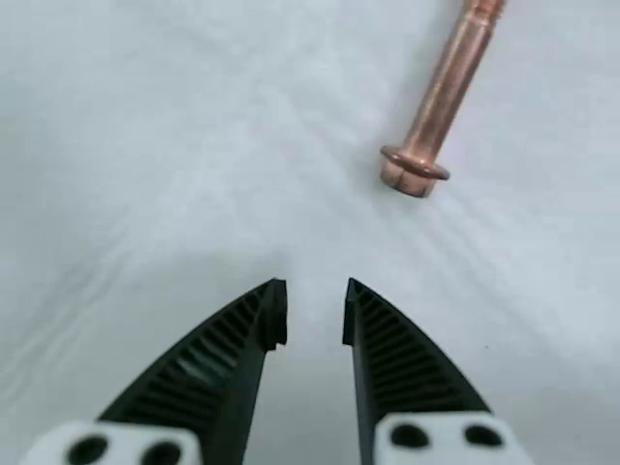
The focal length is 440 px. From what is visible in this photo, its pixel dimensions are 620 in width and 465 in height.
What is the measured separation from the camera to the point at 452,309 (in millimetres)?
154

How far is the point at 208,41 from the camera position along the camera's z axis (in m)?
0.13

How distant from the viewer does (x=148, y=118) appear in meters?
0.14

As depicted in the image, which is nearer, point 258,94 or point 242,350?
point 242,350

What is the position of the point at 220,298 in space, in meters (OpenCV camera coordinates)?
(-0.033, 0.025, 0.163)

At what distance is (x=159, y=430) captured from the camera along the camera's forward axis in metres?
0.07

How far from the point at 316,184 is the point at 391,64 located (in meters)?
0.04

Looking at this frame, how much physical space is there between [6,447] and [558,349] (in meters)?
0.25

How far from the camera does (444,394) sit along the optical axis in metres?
0.09

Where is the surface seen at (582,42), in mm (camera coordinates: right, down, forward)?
(74, -51, 118)

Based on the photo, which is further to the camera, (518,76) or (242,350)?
(518,76)

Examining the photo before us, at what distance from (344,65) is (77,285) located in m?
0.12

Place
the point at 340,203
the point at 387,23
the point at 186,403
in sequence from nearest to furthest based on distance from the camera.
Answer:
the point at 186,403, the point at 387,23, the point at 340,203

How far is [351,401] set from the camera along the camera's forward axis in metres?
0.17

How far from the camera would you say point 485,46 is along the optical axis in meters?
0.12

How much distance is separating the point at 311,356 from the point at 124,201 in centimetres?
8.8

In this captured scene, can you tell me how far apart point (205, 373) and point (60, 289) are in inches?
4.12

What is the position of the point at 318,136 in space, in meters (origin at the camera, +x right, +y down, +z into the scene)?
(0.002, -0.030, 0.135)

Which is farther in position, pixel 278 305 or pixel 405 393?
pixel 278 305

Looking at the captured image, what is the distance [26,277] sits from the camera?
16.6 centimetres

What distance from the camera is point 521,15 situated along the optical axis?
4.62 inches

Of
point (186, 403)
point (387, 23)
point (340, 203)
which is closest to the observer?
point (186, 403)

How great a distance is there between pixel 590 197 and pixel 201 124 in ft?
0.40
